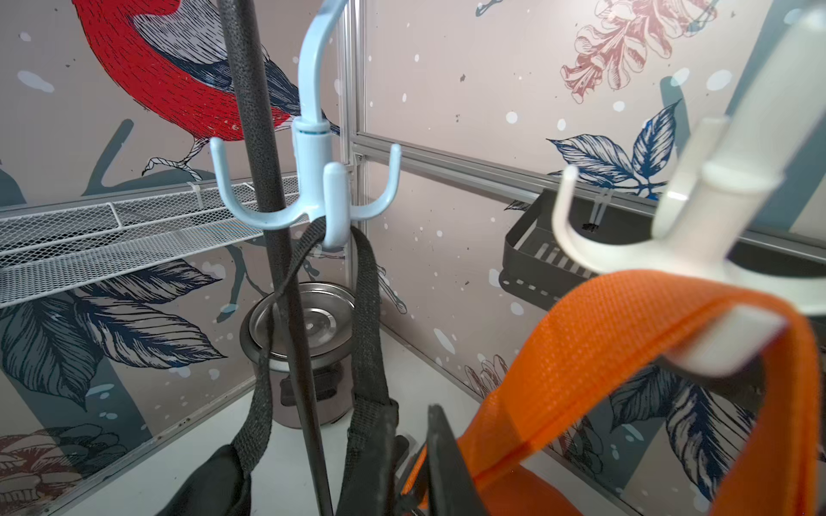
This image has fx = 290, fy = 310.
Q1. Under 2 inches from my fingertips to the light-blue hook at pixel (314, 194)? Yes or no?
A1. No

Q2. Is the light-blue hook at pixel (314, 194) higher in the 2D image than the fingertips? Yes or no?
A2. Yes

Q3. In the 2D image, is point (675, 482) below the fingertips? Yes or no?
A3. Yes

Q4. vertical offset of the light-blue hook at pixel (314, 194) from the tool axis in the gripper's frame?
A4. 2.0 inches up

